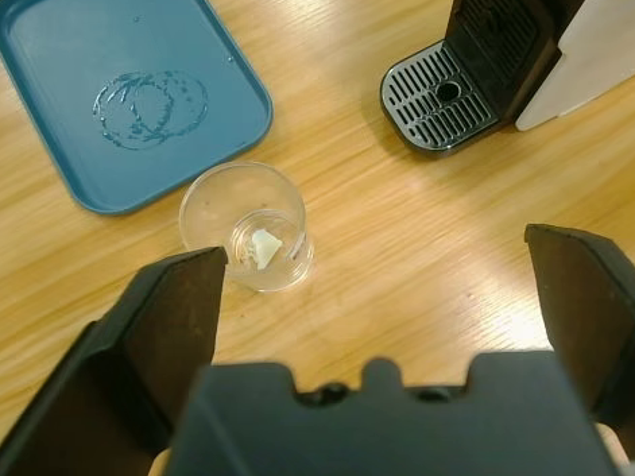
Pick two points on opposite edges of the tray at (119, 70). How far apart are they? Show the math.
Actual size ~ 17.3 cm
Edges: (32, 121), (219, 19)
Size in the image = sqrt((219 - 32)**2 + (121 - 19)**2) = 213 px
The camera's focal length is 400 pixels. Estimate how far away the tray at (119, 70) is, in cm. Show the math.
Distance = focal length * actual size / size in the image = 400 * 17.3 / 213 = 32.5 cm
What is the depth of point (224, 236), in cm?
31.2
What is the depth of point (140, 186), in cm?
31.8
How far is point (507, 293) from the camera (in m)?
0.321
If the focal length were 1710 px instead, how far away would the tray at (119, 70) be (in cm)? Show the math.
Distance = focal length * actual size / size in the image = 1710 * 17.3 / 213 = 138.9 cm
